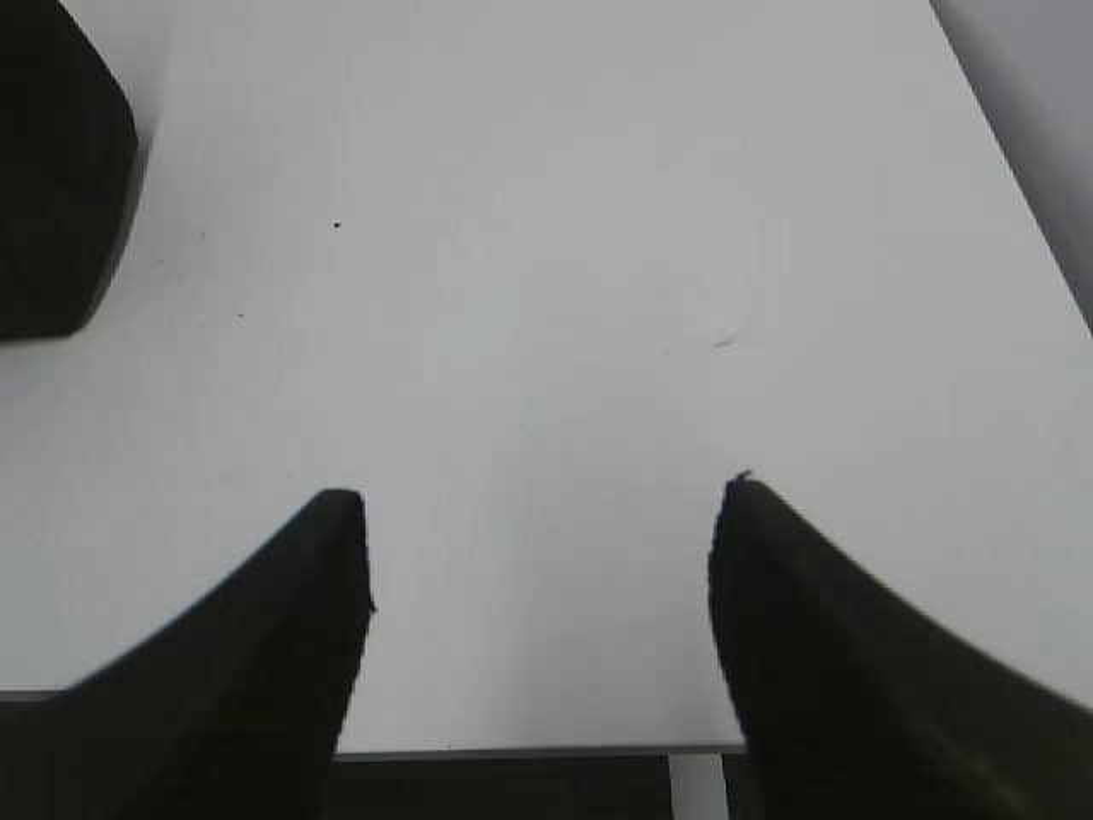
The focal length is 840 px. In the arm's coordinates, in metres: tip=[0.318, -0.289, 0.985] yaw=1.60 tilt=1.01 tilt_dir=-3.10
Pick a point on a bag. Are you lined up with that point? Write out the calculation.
Bag: pixel (52, 171)
Where the gripper would land, going straight down: (550, 788)
Offset right in the image ≈ -0.227 m
Offset up in the image ≈ 0.261 m
Image right, in the arm's axes = (cos(yaw), sin(yaw)) = (cos(1.60), sin(1.60)) = (-0.029, 1.000)
Image up, in the arm's axes = (-sin(yaw), cos(yaw)) = (-1.000, -0.029)
Move = offset right · image right + offset up · image up = -0.227 · (-0.029, 1.000) + 0.261 · (-1.000, -0.029) = (-0.254, -0.235) m
New position = tip + move = (0.318, -0.289) + (-0.254, -0.235) = (0.064, -0.524) m
Length of the move = √((-0.254)² + (-0.235)²) = 0.346 m
Lined up (within 0.02 m)? 0.346 ≥ 0.02, so no
